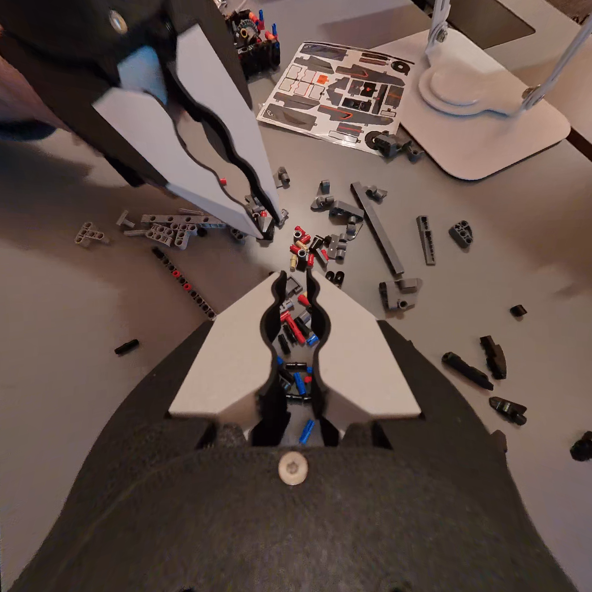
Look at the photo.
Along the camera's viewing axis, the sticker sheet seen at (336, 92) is 29.3cm out.
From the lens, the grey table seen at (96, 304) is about 20.7cm away.
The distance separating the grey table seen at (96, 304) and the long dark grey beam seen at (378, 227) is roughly 25.1cm.
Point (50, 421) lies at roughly 17.7cm from the camera.
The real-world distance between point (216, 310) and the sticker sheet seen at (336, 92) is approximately 29.0cm.
